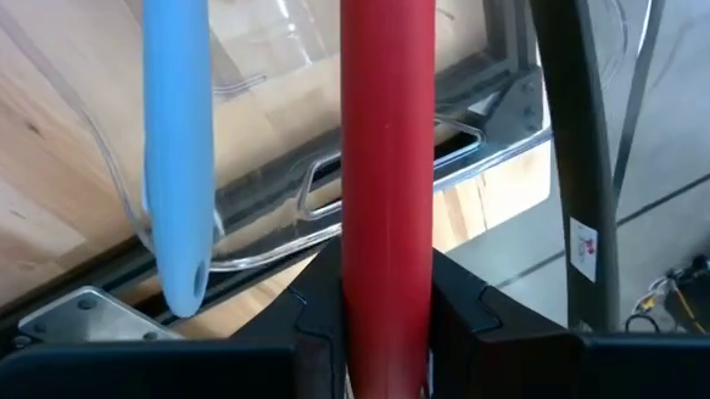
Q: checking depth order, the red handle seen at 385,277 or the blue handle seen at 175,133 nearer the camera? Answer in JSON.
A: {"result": "red handle"}
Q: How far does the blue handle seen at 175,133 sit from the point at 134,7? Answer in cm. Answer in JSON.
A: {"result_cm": 10.8}
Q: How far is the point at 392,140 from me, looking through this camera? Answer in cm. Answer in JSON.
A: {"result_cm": 6.7}
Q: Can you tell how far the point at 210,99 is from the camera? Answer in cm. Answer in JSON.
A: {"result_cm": 10.4}
